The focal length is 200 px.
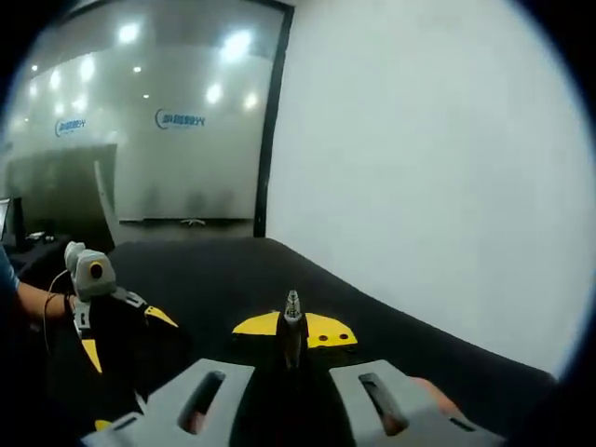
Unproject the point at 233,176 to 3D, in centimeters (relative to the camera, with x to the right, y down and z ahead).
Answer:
(-30.1, -22.5, 90.5)

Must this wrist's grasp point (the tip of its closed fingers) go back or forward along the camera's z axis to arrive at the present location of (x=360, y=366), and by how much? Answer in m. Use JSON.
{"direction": "back", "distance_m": 0.074}

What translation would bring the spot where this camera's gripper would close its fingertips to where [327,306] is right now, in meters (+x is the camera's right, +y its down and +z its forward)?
(0.058, 0.128, 0.273)

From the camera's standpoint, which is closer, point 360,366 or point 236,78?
point 360,366

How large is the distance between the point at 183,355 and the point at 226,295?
0.198 metres

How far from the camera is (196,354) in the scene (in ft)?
0.705

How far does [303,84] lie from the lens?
69.6 centimetres

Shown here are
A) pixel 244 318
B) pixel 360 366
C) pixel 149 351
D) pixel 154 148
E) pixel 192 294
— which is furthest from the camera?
pixel 154 148

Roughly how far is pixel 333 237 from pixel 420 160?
333mm

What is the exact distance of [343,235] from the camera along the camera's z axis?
21.68 inches

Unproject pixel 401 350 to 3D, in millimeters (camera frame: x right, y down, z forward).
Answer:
(181, 218, 249)

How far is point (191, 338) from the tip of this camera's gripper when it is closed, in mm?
249

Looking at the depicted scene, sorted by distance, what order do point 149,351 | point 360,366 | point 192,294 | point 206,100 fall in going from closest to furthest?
point 360,366 < point 149,351 < point 192,294 < point 206,100

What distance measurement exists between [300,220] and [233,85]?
29.99 inches

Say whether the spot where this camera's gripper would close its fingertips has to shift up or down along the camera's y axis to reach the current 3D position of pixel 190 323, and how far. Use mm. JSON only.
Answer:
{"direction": "down", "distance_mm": 122}

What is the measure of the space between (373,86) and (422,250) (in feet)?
1.437

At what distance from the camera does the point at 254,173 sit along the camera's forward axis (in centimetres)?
96.1

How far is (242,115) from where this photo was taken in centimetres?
85.5

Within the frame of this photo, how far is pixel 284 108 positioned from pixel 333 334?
95.7 cm

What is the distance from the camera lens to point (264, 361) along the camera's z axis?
0.201 feet

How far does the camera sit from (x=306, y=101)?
0.677 m

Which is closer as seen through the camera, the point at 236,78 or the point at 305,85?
the point at 305,85

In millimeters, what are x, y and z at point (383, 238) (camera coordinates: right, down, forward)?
(208, 38, 436)

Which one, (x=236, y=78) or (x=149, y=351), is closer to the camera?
(x=149, y=351)

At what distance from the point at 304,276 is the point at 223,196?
0.579 metres

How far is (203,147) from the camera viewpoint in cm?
79.6

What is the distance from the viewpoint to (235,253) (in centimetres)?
67.3
